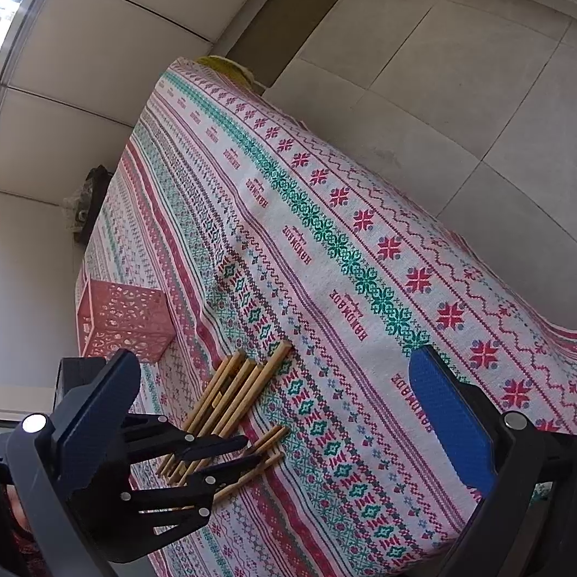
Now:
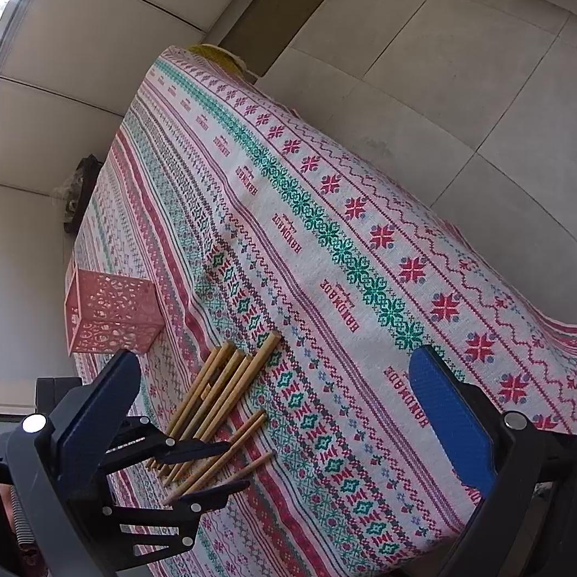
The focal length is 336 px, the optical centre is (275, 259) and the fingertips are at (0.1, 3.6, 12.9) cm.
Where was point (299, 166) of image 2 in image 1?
[308, 179]
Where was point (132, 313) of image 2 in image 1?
[143, 323]
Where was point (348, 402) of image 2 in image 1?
[357, 409]
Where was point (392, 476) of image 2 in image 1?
[399, 480]
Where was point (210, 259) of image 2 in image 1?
[221, 269]
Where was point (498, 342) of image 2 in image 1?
[502, 349]
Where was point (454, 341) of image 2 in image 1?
[459, 348]
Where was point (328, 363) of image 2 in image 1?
[338, 371]
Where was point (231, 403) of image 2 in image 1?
[242, 411]
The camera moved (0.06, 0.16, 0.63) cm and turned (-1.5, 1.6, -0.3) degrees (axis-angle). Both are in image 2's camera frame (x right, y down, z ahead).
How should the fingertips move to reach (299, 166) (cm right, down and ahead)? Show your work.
Same point in image 1: (308, 179)
Lens distortion: small
Without the rotation = (308, 179) rotated by (1.5, -1.6, 0.3) degrees = (299, 170)
Disparity in y = 170 - 166 = 4 px, too small to triangulate
Depth ~ 24.8 cm
Right of the camera = (x - centre x) * depth / focal length = (299 - 275) * 24.8 / 336 = 1.8 cm
Down from the camera = (y - centre y) * depth / focal length = (166 - 259) * 24.8 / 336 = -6.9 cm
Offset = (right, down, depth) - fingertips = (1.8, -6.9, 24.8) - (0.1, 3.6, 12.9) = (1.7, -10.5, 11.9) cm
Between the fingers? no
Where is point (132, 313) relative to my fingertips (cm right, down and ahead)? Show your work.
Same point in image 1: (143, 323)
Lens distortion: small
Without the rotation = (143, 323) rotated by (1.5, -1.6, 0.3) degrees = (132, 314)
Disparity in y = 314 - 313 = 1 px, too small to triangulate
Depth ~ 34.4 cm
Right of the camera ~ -15.8 cm
Down from the camera ~ 5.9 cm
Offset = (right, down, depth) - fingertips = (-15.8, 5.9, 34.4) - (0.1, 3.6, 12.9) = (-15.9, 2.3, 21.5) cm
Between the fingers? no
